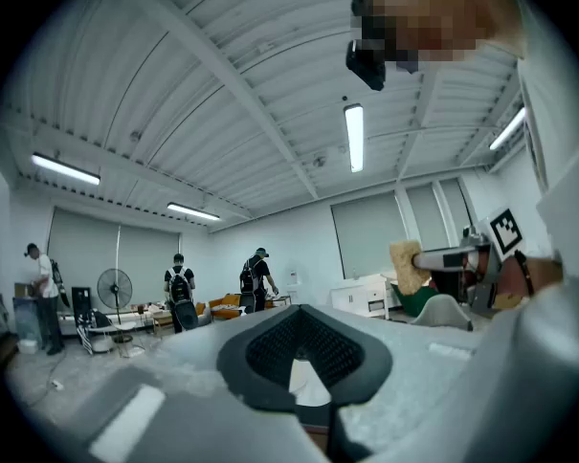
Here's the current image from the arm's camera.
| the surface at x=260, y=142 camera distance (metres) | 1.73 |
| the surface at x=386, y=132 camera distance (metres) | 1.63 |
| the surface at x=208, y=254 camera distance (metres) | 4.47 |
| the surface at x=287, y=261 camera distance (metres) | 3.43 |
